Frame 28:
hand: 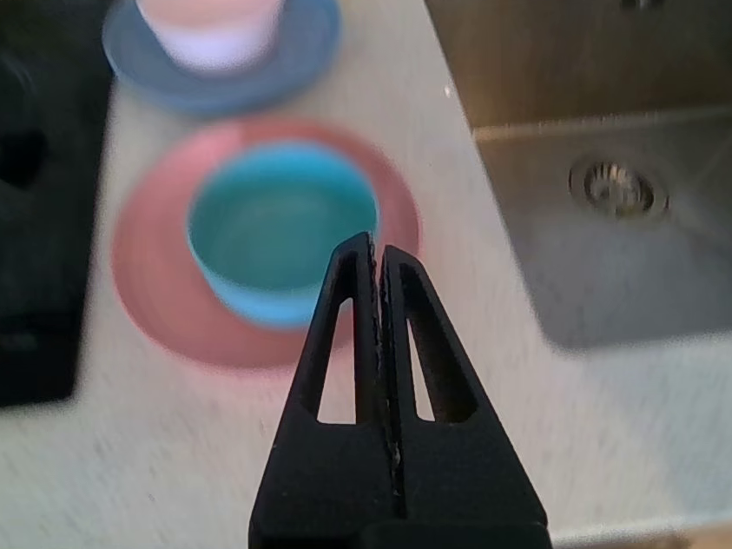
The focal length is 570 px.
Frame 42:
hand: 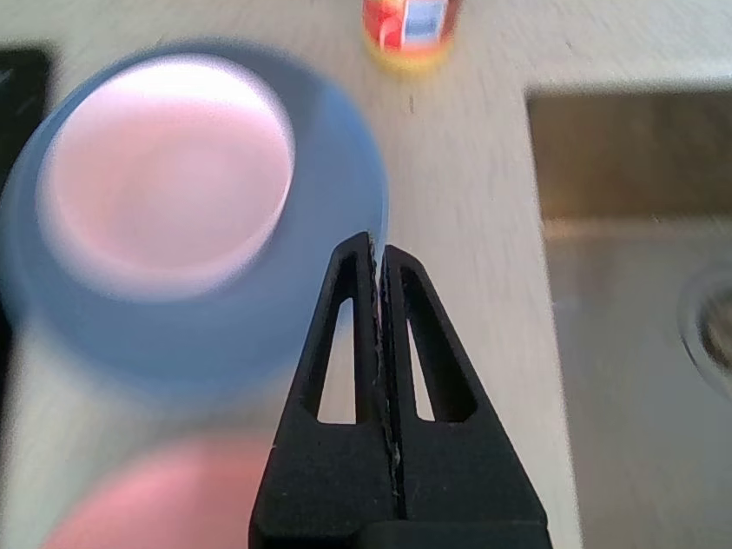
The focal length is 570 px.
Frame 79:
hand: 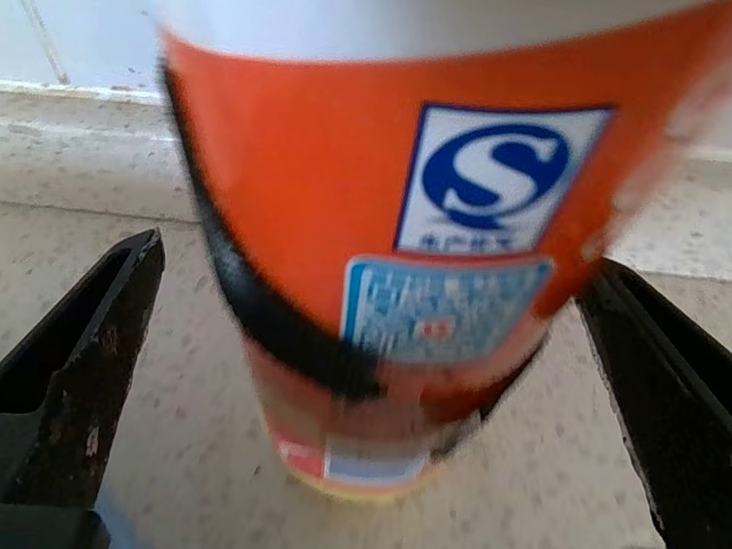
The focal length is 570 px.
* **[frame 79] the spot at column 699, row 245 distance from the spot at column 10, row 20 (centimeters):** 24
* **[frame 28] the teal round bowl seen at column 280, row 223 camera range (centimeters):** 38
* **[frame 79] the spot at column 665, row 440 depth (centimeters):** 10
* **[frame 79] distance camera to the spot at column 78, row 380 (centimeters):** 9
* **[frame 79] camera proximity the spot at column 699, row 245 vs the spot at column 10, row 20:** spot at column 10, row 20
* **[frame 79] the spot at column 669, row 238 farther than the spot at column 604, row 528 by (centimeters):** 5
